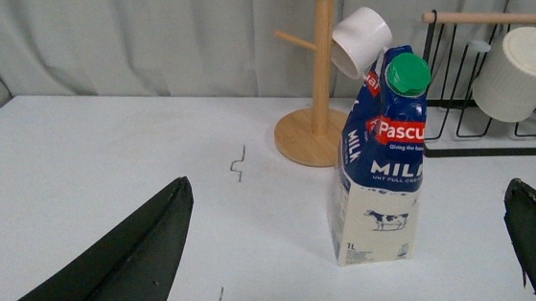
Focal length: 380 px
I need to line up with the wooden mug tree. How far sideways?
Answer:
Left by 0.6 cm.
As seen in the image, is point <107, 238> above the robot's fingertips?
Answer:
No.
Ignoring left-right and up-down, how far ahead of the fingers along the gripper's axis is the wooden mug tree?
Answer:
35.6 cm.
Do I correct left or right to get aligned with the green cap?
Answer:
Right.
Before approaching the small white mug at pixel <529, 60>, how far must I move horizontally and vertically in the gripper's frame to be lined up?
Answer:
Right by 23.9 cm; down by 10.3 cm.
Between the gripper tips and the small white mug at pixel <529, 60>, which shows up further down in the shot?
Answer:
The gripper tips.
